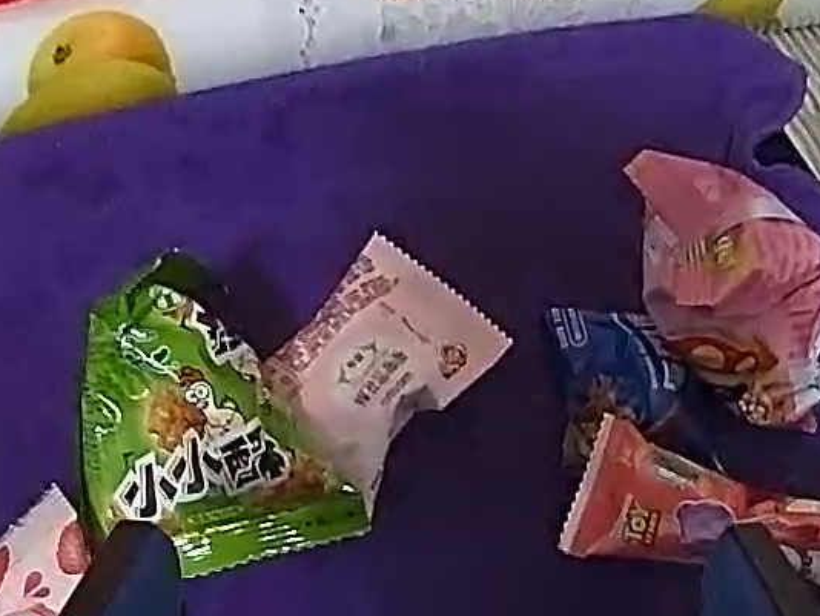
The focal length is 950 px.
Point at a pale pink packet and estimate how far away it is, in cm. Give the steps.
Location: (390, 358)
Endpoints: (318, 312), (423, 409)
Size in pixels = √((423 − 318)² + (409 − 312)²) = 143 px
Actual size ≈ 3.9 cm
Depth = focal length × actual size ÷ size in pixels = 950 × 3.9 ÷ 143 = 25.9 cm
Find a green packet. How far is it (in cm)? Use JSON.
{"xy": [206, 443], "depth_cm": 21.0}
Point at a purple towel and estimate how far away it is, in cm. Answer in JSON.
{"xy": [459, 612], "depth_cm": 24.0}
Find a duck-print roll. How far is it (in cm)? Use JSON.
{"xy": [152, 59], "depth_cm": 25.0}
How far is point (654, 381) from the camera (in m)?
0.27
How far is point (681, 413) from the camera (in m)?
0.27
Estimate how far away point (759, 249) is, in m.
0.24
